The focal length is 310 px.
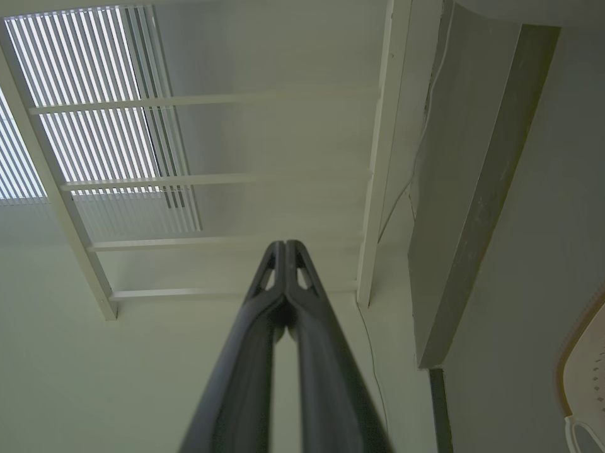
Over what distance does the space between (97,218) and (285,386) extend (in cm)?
87.5

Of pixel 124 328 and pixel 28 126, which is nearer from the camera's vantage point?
pixel 28 126

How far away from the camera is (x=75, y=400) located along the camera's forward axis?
912 mm

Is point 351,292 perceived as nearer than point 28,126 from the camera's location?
No

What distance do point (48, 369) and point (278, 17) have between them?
1317 millimetres

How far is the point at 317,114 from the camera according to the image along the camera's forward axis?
0.952 m

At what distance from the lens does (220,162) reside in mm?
996

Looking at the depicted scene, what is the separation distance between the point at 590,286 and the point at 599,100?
0.956 ft

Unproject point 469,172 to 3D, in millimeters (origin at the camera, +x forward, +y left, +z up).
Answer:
(702, -366, 119)

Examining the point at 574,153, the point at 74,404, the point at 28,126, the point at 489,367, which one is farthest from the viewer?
the point at 74,404

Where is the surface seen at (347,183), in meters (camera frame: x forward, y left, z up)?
(1.059, -0.151, 0.145)

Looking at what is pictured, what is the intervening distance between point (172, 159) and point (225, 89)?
0.879 feet

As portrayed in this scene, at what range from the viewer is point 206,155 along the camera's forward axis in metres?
0.978

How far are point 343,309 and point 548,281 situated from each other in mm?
563

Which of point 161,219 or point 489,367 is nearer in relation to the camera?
point 489,367

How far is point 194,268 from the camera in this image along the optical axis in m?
1.044

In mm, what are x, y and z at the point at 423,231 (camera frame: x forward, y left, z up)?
(949, -357, -17)

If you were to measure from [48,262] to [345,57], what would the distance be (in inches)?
49.08

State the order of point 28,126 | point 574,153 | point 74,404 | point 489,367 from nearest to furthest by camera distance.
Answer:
point 574,153 → point 28,126 → point 489,367 → point 74,404

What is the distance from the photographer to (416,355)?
1.018 meters

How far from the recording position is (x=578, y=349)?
0.386m

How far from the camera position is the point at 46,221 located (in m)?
1.062

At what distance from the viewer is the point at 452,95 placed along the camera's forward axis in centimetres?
74.5
